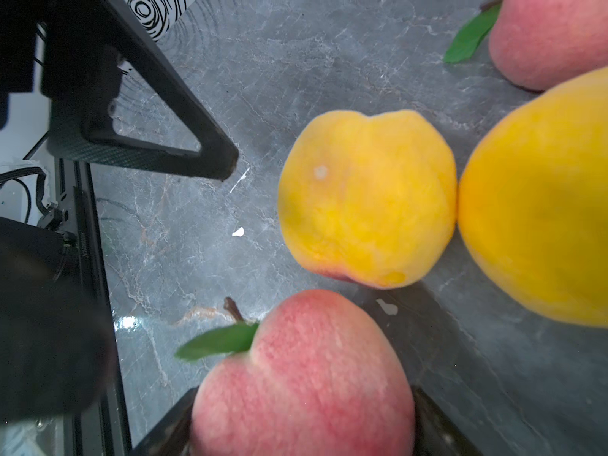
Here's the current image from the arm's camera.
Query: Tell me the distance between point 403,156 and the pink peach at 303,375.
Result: 7.2 cm.
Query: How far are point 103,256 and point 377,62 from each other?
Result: 30.4 cm.
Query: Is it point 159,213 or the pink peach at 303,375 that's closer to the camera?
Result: The pink peach at 303,375.
